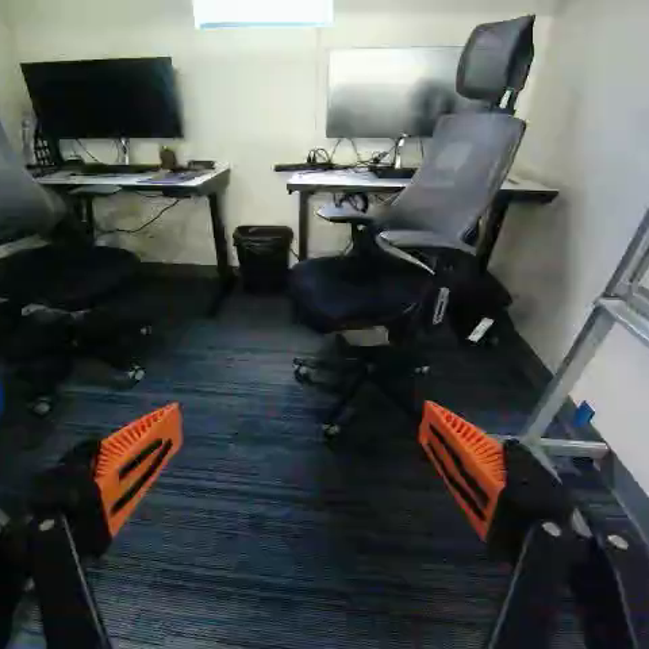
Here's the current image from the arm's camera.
[request] Say the dark monitor is blown leftward. Does it drift toward the middle or the edge of the image?
[reply] the edge
[request] To make the wastebasket bump the dark monitor by a sideways shove, should the shove go rightward or leftward, as the camera sees it?
[reply] leftward
